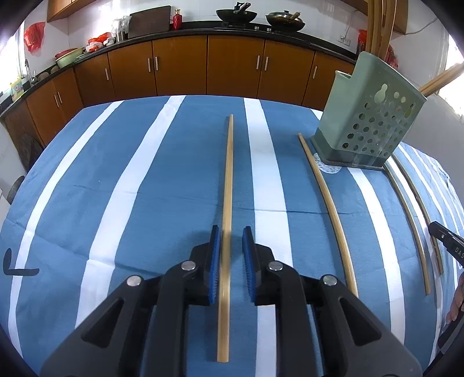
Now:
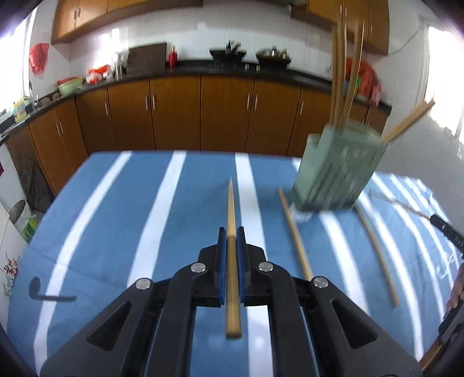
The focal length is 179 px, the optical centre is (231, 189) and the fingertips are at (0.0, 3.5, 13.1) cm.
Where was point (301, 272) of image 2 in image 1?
[334, 240]
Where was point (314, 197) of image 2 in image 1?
[345, 143]
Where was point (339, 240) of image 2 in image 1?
[373, 204]
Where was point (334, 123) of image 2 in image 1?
[372, 52]
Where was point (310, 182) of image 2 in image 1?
[341, 123]
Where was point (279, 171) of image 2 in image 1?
[297, 117]
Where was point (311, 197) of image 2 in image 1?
[342, 142]
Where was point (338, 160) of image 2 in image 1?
[375, 99]
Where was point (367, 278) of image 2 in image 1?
[402, 257]
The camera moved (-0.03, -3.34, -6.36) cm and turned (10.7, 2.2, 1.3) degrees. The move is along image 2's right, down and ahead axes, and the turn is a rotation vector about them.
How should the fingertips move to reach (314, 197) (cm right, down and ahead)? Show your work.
Same point in image 1: (345, 143)
Lens distortion: too large to triangulate
Depth by eye: about 24.7 cm
Right of the camera: about 12.5 cm
Down from the camera: about 1.2 cm
From the fingertips = (right, down, depth) - fingertips = (12.5, 1.2, 24.7) - (0.0, 3.5, 13.1) = (12.5, -2.3, 11.6) cm
Between the fingers? no
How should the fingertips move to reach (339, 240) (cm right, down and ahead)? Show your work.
Same point in image 1: (373, 204)
Lens distortion: too large to triangulate
Depth by eye: about 22.4 cm
Right of the camera: about 16.1 cm
Down from the camera: about 7.7 cm
From the fingertips = (right, down, depth) - fingertips = (16.1, 7.7, 22.4) - (0.0, 3.5, 13.1) = (16.1, 4.2, 9.3) cm
Between the fingers? no
